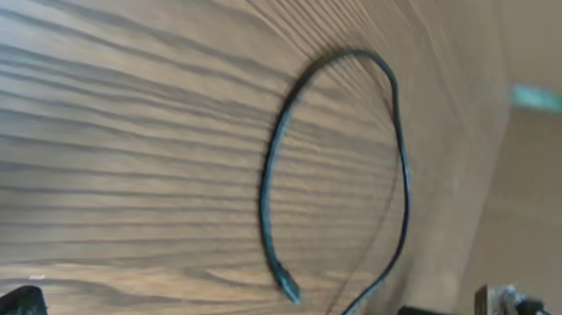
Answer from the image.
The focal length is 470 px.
Euclidean distance the point at <190, 37> to the point at <84, 112> (centimetres): 5.3
foreground pick, the point at <410, 105> vs the point at <190, 37>: point at <190, 37>
direct distance the point at <35, 48>–the point at <60, 61> (centimetres): 0.8
